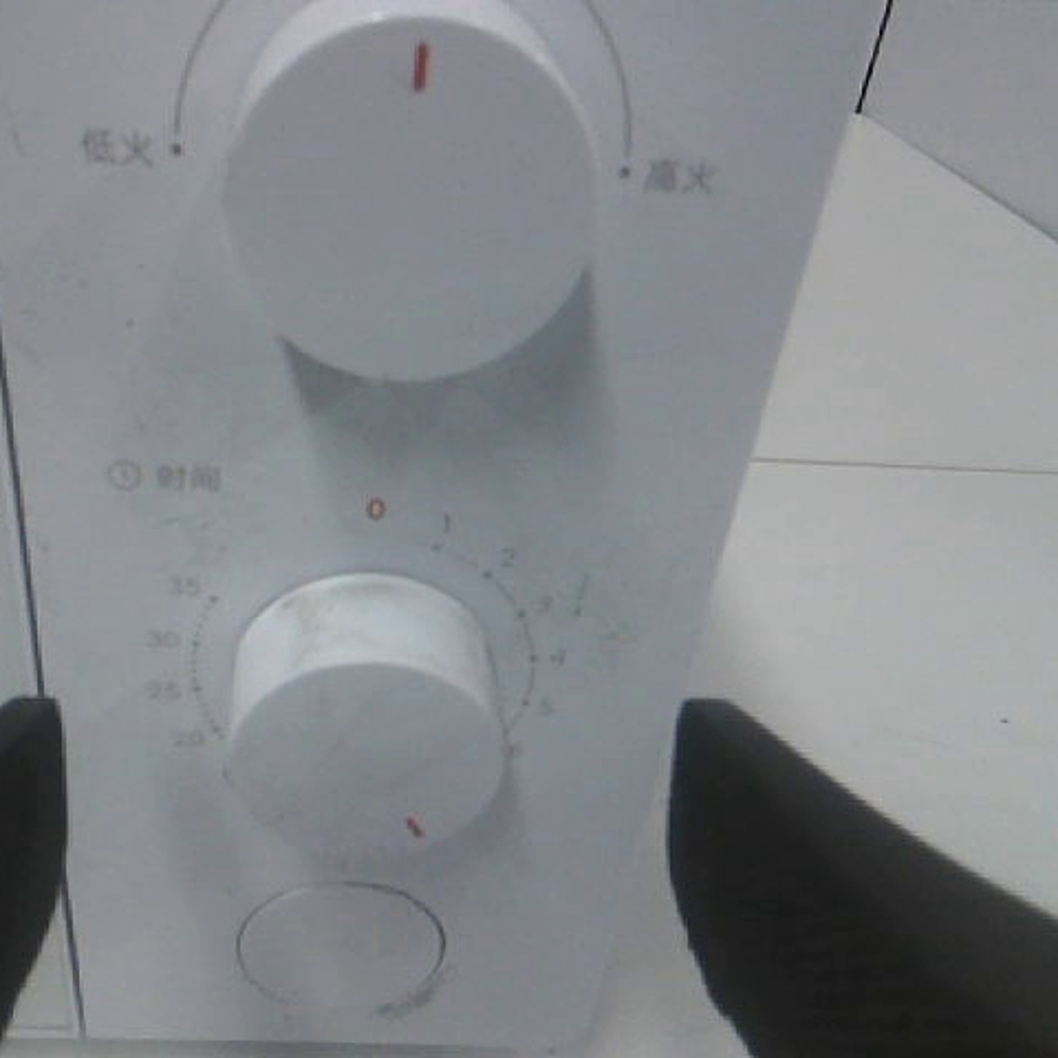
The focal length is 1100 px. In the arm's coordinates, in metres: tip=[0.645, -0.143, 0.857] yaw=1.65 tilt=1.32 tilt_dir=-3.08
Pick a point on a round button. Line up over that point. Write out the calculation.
Round button: at (340, 948)
Going straight down, the gripper lands: below the picture
Offset right in the picture ≈ 0.001 m
Offset up in the picture ≈ 0.029 m
Picture right, in the arm's axes = (cos(yaw), sin(yaw)) = (cos(1.65), sin(1.65)) = (-0.079, 0.997)
Picture up, in the arm's axes = (-sin(yaw), cos(yaw)) = (-0.997, -0.079)
Move = offset right · picture right + offset up · picture up = 0.001 · (-0.079, 0.997) + 0.029 · (-0.997, -0.079) = (-0.029, -0.001) m
Goal = tip + move = (0.645, -0.143) + (-0.029, -0.001) = (0.616, -0.144) m
Distance to move = √((-0.029)² + (-0.001)²) = 0.029 m
Lined up before moving (within 0.02 m)? 0.029 ≥ 0.02, so no
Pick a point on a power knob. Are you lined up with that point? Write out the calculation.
Power knob: at (415, 190)
Going straight down, the gripper lands: below the picture
Offset right in the picture ≈ -0.001 m
Offset up in the picture ≈ 0.022 m
Picture right, in the arm's axes = (cos(yaw), sin(yaw)) = (cos(1.65), sin(1.65)) = (-0.079, 0.997)
Picture up, in the arm's axes = (-sin(yaw), cos(yaw)) = (-0.997, -0.079)
Move = offset right · picture right + offset up · picture up = -0.001 · (-0.079, 0.997) + 0.022 · (-0.997, -0.079) = (-0.022, -0.003) m
Goal = tip + move = (0.645, -0.143) + (-0.022, -0.003) = (0.623, -0.146) m
Distance to move = √((-0.022)² + (-0.003)²) = 0.022 m
Lined up (within 0.02 m)? 0.022 ≥ 0.02, so no
